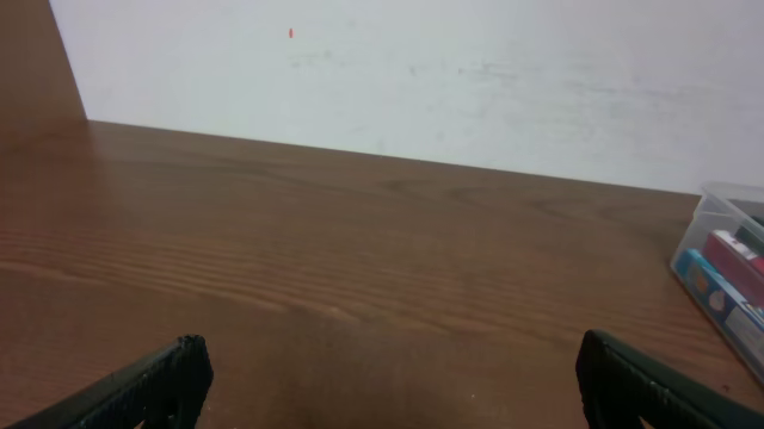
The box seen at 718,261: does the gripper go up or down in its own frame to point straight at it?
down
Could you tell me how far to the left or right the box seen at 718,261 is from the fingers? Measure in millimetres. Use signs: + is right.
320
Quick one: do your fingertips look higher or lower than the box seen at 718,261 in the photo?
lower
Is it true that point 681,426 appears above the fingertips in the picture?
no
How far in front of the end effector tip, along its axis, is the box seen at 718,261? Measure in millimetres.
241
